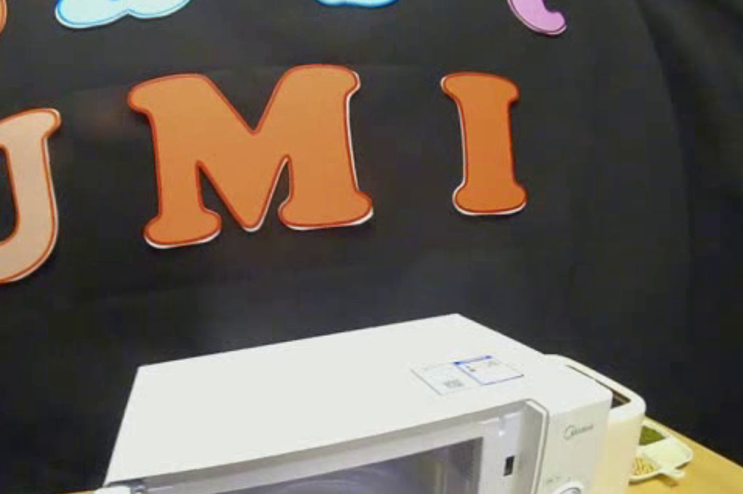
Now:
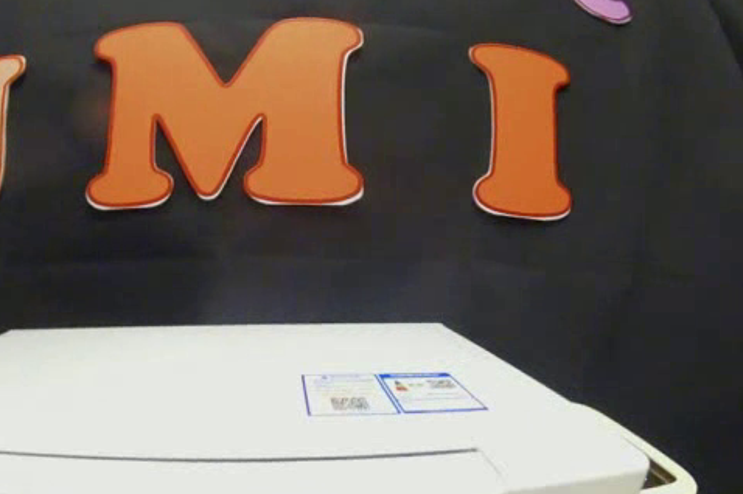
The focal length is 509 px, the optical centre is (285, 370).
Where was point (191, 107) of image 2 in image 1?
[227, 153]
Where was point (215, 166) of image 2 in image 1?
[254, 203]
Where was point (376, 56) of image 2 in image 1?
[371, 95]
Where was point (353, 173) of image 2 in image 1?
[363, 197]
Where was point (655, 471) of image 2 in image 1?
[615, 396]
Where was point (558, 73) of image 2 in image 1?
[510, 91]
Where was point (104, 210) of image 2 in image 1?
[163, 248]
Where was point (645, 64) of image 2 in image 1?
[578, 63]
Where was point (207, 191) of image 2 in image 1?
[251, 224]
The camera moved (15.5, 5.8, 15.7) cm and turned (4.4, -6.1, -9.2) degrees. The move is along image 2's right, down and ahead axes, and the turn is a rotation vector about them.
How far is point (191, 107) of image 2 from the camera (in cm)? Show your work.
In image 1: (227, 153)
Lens distortion: too large to triangulate
Depth ~ 53.8 cm
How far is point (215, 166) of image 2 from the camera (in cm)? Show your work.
In image 1: (254, 203)
Lens distortion: too large to triangulate
Depth ~ 56.5 cm
